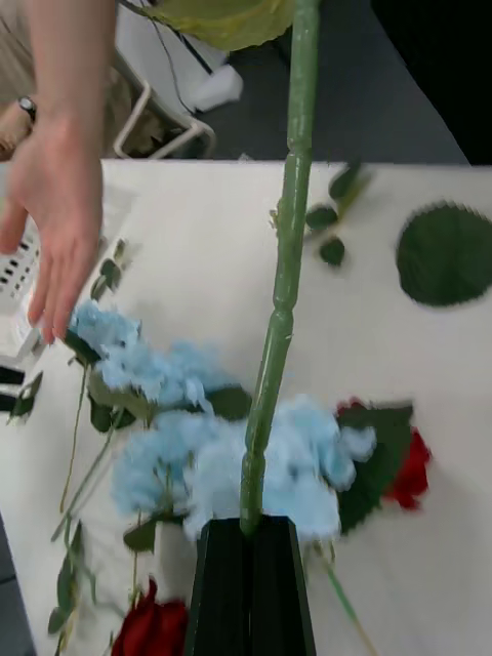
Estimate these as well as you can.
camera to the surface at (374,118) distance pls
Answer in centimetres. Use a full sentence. From the lens, the surface at (374,118) is about 155.5cm away.
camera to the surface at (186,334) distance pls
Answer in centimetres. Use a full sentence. From the lens, the surface at (186,334) is about 56.3cm away.
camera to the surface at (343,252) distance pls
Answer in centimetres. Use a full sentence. From the lens, the surface at (343,252) is about 42.4cm away.
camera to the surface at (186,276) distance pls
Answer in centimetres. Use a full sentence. From the lens, the surface at (186,276) is about 62.1cm away.
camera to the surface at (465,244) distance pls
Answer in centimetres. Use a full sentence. From the lens, the surface at (465,244) is about 33.2cm away.
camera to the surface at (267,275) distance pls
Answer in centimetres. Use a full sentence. From the lens, the surface at (267,275) is about 50.7cm away.
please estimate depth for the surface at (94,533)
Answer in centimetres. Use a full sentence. Relative to the camera, the surface at (94,533) sits at a depth of 52.1cm.
